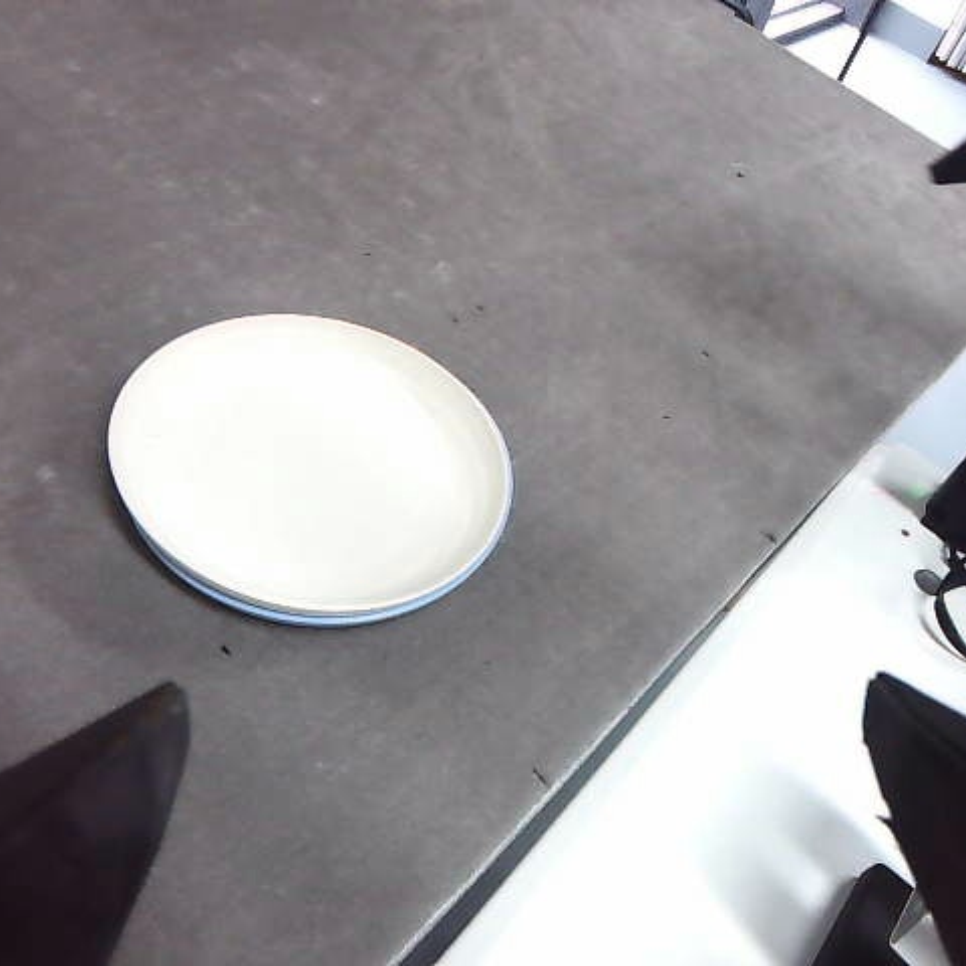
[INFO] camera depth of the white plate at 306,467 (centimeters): 50
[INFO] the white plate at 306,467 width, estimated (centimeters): 21
